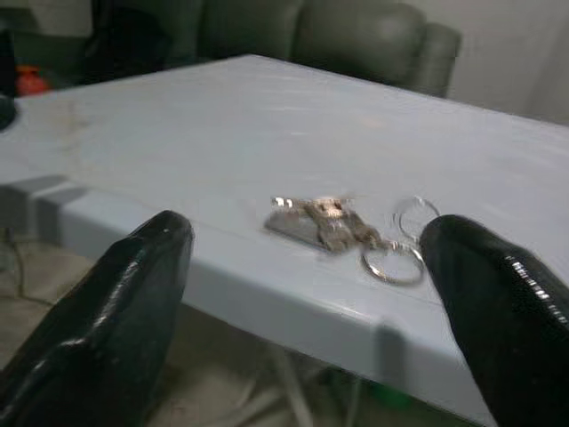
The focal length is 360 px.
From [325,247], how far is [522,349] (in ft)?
0.62

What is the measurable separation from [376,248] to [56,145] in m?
0.33

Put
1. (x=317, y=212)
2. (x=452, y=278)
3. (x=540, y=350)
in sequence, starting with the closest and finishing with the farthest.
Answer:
(x=540, y=350), (x=452, y=278), (x=317, y=212)

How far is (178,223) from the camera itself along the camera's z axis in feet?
0.30

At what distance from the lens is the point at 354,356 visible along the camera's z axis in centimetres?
19.1

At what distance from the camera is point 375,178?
0.37 m

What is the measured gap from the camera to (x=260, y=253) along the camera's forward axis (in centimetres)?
24.3

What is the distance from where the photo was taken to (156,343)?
0.07 meters

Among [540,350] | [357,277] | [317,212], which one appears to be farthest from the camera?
[317,212]

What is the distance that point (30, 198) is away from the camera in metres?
0.27

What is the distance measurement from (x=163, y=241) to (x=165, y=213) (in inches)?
0.82

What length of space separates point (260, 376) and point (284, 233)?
730 millimetres

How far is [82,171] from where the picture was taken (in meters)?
0.32

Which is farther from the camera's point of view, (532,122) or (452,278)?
(532,122)

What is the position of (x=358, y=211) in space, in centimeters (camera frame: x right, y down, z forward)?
(6.2, 0.2, 30.0)

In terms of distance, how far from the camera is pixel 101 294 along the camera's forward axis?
63 mm

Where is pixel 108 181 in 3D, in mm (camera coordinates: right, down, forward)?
(-153, -23, 310)

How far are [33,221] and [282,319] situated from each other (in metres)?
0.21

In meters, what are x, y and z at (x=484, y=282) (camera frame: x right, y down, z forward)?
(0.041, 0.015, 0.074)

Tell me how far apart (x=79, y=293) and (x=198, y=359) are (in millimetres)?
910

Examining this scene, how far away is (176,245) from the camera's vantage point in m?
0.08

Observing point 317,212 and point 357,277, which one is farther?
point 317,212

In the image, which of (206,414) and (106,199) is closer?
(106,199)
